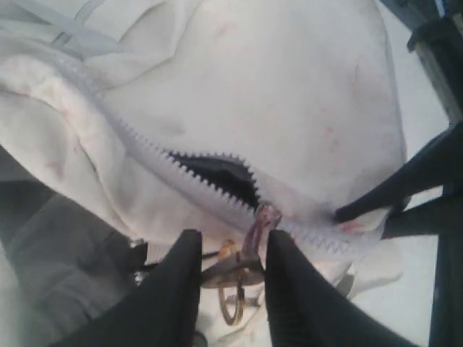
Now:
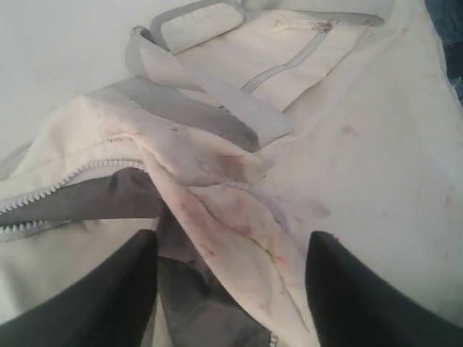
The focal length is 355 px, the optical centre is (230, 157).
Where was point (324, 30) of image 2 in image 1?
out of view
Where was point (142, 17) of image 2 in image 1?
out of view
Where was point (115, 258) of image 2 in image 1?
on the gripper
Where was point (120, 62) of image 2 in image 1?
out of view
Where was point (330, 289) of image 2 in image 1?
on the gripper
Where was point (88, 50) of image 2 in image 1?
out of view
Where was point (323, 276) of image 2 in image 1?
on the gripper
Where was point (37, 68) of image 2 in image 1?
out of view
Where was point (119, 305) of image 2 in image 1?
on the gripper
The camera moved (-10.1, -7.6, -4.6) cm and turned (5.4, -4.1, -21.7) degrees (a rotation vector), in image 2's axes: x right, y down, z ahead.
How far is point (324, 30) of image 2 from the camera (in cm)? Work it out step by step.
In image 1: out of view, so can't triangulate
Estimated depth ~ 41.7 cm
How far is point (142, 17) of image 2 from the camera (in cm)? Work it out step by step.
In image 1: out of view, so can't triangulate
Estimated depth ~ 33.8 cm
